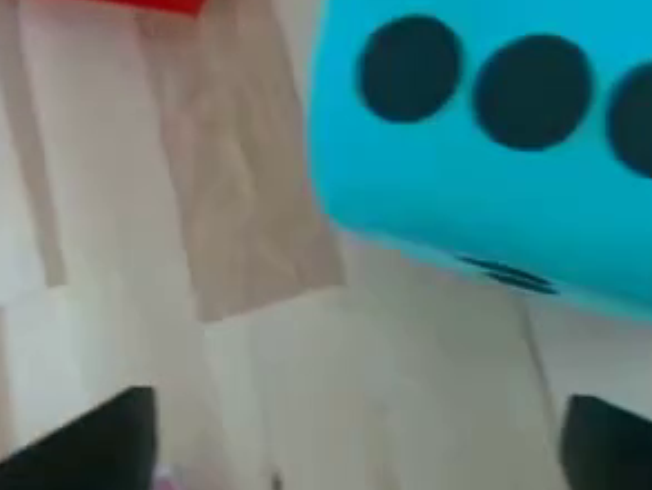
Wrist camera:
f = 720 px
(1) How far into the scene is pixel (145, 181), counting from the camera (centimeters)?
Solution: 22.3
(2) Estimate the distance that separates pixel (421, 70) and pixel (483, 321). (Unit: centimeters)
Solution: 8.8
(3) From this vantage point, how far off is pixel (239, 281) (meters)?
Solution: 0.208
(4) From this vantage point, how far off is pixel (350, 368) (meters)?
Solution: 0.193
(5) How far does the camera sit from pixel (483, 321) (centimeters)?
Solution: 18.3
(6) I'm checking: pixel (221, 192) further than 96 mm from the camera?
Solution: yep
